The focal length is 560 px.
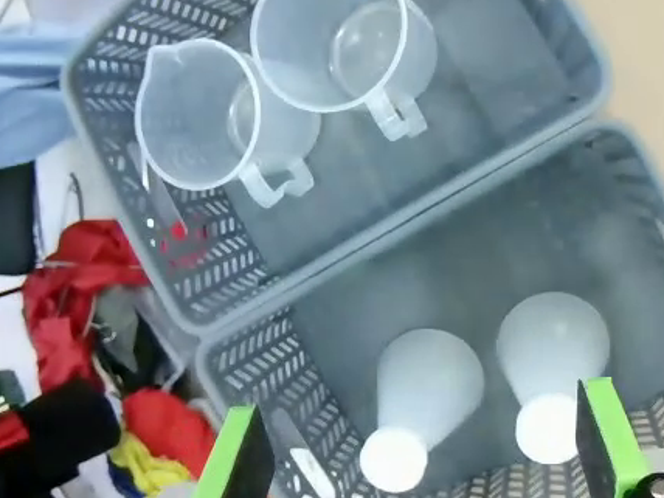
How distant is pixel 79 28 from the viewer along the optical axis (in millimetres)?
1304

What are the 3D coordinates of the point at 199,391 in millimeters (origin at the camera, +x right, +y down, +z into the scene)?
(-375, 399, 1521)

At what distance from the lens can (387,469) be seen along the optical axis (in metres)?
0.31

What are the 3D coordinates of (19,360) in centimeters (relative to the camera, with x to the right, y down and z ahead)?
(-116.8, 41.1, 185.1)

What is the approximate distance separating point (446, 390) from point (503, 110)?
20.0 cm

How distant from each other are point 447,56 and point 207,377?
282mm

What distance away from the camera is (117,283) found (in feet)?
4.99

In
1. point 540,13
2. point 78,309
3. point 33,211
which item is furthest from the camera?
point 78,309

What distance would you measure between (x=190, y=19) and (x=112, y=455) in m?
1.53

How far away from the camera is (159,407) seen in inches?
58.76

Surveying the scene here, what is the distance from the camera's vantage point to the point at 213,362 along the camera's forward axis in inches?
14.52

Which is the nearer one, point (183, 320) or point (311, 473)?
point (183, 320)

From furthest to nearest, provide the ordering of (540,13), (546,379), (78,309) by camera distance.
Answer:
(78,309), (540,13), (546,379)

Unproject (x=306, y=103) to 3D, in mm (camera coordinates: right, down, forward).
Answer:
(-16, -86, 324)

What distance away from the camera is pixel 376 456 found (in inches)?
12.22

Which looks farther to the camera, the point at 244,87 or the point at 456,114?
the point at 244,87

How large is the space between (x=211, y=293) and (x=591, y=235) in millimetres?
276

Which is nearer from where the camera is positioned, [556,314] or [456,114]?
[556,314]

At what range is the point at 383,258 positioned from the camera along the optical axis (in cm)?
43.4

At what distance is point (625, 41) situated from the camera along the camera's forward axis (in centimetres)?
34.5

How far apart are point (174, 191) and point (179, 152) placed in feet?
0.15

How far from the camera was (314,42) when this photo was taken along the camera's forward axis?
0.40 metres

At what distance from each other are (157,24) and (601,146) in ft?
1.05
